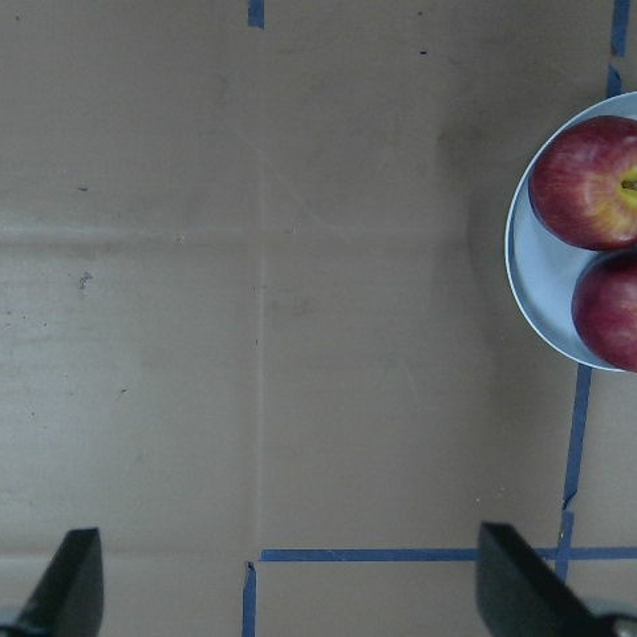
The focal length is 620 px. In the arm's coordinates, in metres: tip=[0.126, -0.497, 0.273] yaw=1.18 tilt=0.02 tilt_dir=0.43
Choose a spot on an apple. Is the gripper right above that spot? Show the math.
Apple: pixel (596, 179)
Going straight down, the gripper lands at: (254, 356)
Offset right in the image ≈ 0.192 m
Offset up in the image ≈ 0.108 m
Image right, in the arm's axes = (cos(yaw), sin(yaw)) = (cos(1.18), sin(1.18)) = (0.381, 0.925)
Image up, in the arm's axes = (-sin(yaw), cos(yaw)) = (-0.925, 0.381)
Move = offset right × image right + offset up × image up = 0.192 × (0.381, 0.925) + 0.108 × (-0.925, 0.381) = (-0.027, 0.219) m
New position = tip + move = (0.126, -0.497) + (-0.027, 0.219) = (0.099, -0.278) m
Distance to move = √((-0.027)² + 0.219²) = 0.221 m
Lined up (within 0.02 m)? 0.221 ≥ 0.02, so no
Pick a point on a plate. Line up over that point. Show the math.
Plate: pixel (546, 266)
Going straight down, the gripper lands at: (254, 356)
Offset right in the image ≈ 0.197 m
Offset up in the image ≈ 0.058 m
Image right, in the arm's axes = (cos(yaw), sin(yaw)) = (cos(1.18), sin(1.18)) = (0.381, 0.925)
Image up, in the arm's axes = (-sin(yaw), cos(yaw)) = (-0.925, 0.381)
Move = offset right × image right + offset up × image up = 0.197 × (0.381, 0.925) + 0.058 × (-0.925, 0.381) = (0.021, 0.204) m
New position = tip + move = (0.126, -0.497) + (0.021, 0.204) = (0.147, -0.293) m
Distance to move = √(0.021² + 0.204²) = 0.205 m
Lined up before the move (within 0.02 m)? 0.205 ≥ 0.02, so no
